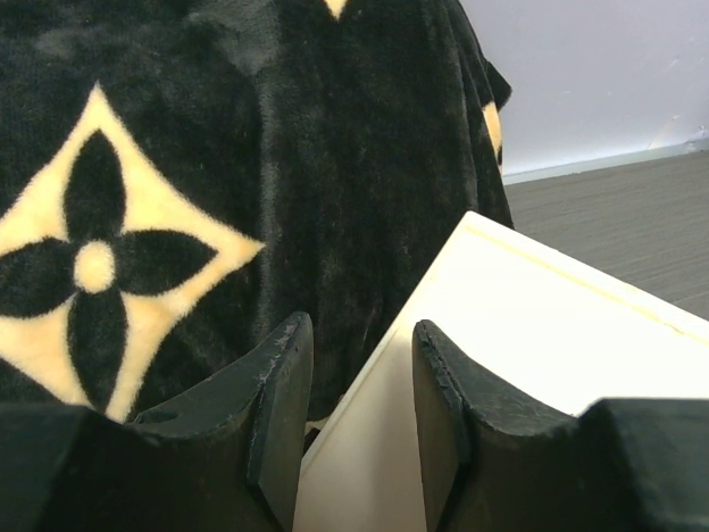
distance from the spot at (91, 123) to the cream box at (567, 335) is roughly twenty-one centimetres
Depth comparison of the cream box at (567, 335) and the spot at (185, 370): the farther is the spot at (185, 370).
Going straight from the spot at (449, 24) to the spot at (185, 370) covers twenty-four centimetres.
